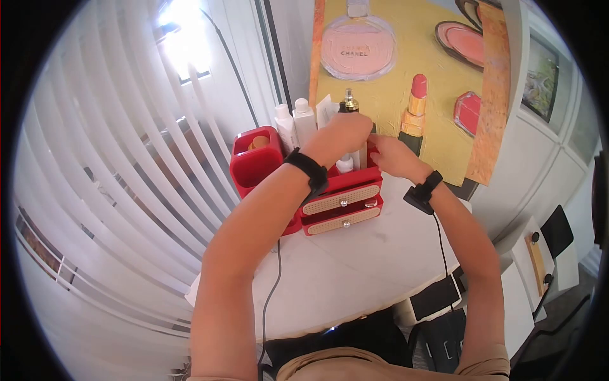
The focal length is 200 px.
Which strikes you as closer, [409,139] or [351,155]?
[351,155]

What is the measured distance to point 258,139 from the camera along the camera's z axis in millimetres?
432

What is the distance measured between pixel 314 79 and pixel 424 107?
564 mm

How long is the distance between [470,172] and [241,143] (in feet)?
3.09

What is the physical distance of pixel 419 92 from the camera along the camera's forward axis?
64.6 cm

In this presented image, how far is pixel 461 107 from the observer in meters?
0.57

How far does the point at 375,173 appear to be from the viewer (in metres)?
0.45

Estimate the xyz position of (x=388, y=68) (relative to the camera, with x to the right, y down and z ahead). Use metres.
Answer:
(0.347, -0.588, 0.677)

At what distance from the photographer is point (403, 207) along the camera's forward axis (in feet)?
1.79

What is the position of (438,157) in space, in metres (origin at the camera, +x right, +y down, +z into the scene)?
(0.562, -0.189, 0.712)

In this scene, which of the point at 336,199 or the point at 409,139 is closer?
the point at 336,199

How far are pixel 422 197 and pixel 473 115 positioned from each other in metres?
0.65

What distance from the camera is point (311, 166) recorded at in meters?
0.26

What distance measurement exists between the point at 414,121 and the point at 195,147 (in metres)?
0.94

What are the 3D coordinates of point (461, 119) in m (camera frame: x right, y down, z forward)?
(0.633, -0.340, 0.582)

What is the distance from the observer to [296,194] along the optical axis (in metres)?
0.25

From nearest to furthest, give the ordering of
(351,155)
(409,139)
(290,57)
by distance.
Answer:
(351,155)
(409,139)
(290,57)

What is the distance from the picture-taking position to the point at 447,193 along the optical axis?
0.28 meters

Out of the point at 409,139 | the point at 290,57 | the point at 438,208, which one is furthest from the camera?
the point at 290,57

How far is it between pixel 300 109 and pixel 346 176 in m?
0.19

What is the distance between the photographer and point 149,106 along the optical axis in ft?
1.44

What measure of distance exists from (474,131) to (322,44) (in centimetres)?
83.6

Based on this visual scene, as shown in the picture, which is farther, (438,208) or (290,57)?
(290,57)
